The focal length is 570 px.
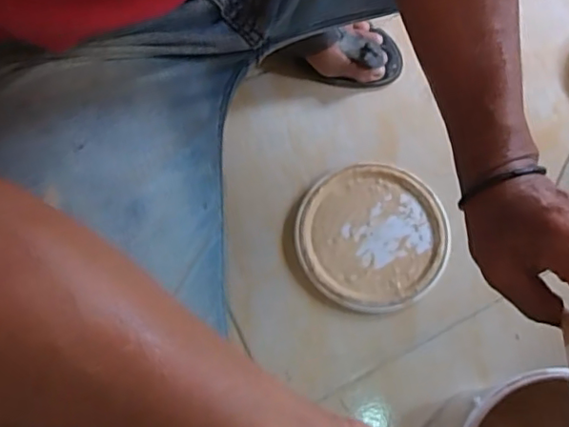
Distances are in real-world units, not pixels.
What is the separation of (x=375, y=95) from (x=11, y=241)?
56.4cm

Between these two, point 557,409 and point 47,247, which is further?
point 557,409

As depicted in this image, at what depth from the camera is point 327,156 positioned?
2.355 ft

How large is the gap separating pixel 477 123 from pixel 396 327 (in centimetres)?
33.0

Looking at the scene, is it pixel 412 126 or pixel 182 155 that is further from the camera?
pixel 412 126

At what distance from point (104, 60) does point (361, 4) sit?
22.3cm

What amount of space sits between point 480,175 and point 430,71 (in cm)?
8.4

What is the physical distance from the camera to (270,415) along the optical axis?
0.274 metres

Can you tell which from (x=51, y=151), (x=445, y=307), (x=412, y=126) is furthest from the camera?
(x=412, y=126)

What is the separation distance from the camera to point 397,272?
663 millimetres

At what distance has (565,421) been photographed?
0.497 metres

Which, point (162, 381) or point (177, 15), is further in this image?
point (177, 15)

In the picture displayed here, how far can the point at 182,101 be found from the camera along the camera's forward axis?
0.420 m

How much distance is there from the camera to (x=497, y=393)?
0.450 meters

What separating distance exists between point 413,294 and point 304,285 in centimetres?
12.4

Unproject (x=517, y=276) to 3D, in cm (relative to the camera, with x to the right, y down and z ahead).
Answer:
(15.1, 4.0, 36.8)

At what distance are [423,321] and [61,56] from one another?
464mm

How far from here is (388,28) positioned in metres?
0.766

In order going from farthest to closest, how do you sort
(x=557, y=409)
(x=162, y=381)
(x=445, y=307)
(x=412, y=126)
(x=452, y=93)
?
(x=412, y=126), (x=445, y=307), (x=557, y=409), (x=452, y=93), (x=162, y=381)

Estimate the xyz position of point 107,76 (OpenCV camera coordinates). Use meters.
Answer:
(-0.120, -0.094, 0.392)

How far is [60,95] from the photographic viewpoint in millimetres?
372

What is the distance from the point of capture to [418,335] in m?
0.645

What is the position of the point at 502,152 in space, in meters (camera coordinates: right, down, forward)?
(0.147, -0.041, 0.376)
